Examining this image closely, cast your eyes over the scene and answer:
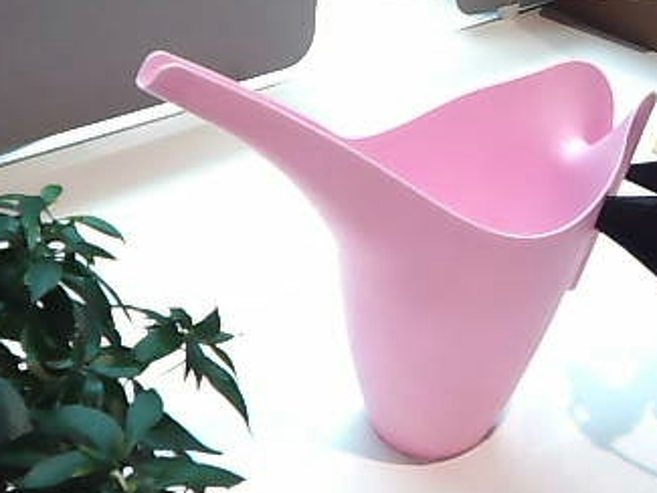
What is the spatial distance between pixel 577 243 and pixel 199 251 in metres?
0.336

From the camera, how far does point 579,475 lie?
58.1 centimetres

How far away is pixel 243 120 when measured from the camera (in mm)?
377

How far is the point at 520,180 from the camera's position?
0.550 metres

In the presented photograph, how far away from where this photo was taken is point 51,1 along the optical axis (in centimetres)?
75.0

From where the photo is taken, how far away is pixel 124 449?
21.2 centimetres

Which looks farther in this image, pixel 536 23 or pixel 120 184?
pixel 536 23

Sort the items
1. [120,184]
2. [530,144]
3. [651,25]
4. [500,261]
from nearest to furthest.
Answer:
1. [500,261]
2. [530,144]
3. [120,184]
4. [651,25]

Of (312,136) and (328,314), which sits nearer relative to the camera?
(312,136)

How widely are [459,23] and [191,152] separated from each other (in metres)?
0.429

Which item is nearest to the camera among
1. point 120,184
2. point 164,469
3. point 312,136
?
point 164,469

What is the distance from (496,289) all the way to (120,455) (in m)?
0.289

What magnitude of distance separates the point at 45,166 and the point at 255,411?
13.62 inches

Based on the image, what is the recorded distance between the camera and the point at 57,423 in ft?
0.714

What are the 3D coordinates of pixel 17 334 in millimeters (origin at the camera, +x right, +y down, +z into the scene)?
(-81, 23, 235)

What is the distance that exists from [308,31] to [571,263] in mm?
534

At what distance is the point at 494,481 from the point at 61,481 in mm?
410

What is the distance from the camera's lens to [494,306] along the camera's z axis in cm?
47.5

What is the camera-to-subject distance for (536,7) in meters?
1.161

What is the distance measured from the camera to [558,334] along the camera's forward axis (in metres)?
0.681

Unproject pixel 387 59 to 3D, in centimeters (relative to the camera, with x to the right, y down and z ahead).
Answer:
(6.5, -20.8, 101.7)

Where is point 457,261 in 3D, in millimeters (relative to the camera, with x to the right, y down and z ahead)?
(61, 7, 446)

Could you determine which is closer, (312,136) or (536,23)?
(312,136)
